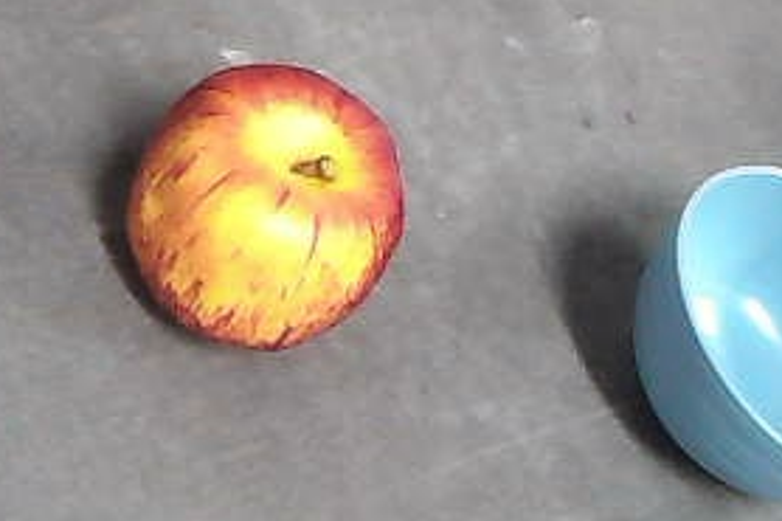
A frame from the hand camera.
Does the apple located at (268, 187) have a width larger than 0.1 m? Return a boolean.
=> false
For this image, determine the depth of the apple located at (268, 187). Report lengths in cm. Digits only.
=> 32.6
